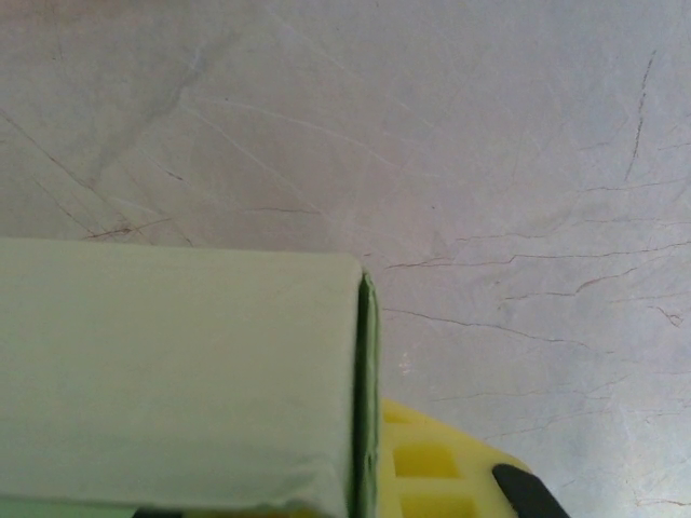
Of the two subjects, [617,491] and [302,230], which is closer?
[302,230]

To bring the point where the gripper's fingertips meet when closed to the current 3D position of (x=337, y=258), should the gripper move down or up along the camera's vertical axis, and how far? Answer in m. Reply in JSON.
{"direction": "up", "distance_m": 0.036}

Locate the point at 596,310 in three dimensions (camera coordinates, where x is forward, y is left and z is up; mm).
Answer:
(177, -107, -21)

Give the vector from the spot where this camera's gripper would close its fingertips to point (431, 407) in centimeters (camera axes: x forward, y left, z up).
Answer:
(8.2, -3.6, -2.6)

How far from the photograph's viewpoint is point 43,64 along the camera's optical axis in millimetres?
118

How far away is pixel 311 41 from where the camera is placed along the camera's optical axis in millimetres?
129

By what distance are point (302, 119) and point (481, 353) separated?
4.48 inches

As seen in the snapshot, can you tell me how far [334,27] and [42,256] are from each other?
0.365 ft

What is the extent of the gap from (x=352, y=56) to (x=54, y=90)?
88 mm

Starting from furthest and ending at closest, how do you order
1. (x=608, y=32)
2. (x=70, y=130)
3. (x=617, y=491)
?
1. (x=617, y=491)
2. (x=608, y=32)
3. (x=70, y=130)

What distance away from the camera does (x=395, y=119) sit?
140 millimetres

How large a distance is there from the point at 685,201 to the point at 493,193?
85 mm

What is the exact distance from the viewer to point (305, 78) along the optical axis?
13.2 centimetres

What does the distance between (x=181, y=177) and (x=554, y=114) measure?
0.426 ft

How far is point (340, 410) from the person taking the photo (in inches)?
3.10

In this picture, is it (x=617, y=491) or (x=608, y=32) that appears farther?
(x=617, y=491)

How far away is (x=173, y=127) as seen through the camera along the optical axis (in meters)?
0.129

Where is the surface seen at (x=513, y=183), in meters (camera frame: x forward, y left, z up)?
(0.154, -0.063, 0.028)

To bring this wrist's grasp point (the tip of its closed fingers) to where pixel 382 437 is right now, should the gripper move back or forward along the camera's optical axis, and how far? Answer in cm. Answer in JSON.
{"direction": "back", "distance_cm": 2.1}

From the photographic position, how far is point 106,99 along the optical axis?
123 millimetres

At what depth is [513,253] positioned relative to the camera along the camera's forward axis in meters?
0.162

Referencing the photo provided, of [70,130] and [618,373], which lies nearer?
[70,130]

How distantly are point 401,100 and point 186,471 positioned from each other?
0.399ft

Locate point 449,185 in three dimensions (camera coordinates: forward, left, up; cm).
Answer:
(15.0, -3.9, 2.7)

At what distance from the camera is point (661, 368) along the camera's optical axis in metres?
0.192

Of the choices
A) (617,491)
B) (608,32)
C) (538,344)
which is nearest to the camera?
(608,32)

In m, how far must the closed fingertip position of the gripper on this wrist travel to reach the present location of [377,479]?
0.033
